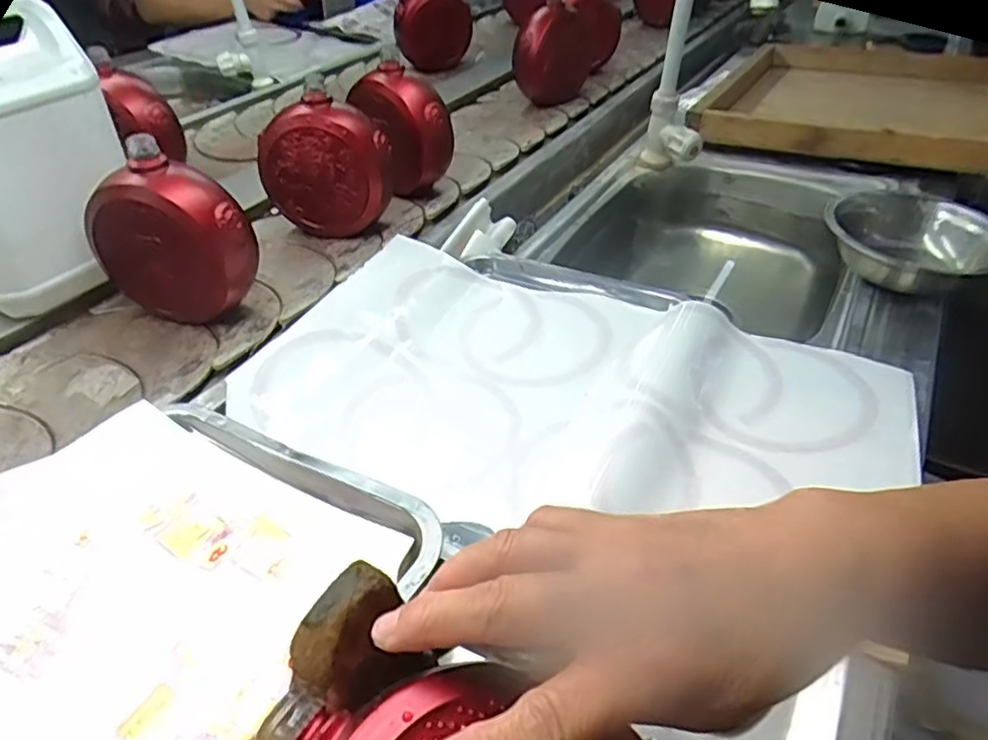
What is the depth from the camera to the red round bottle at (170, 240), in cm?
58.2
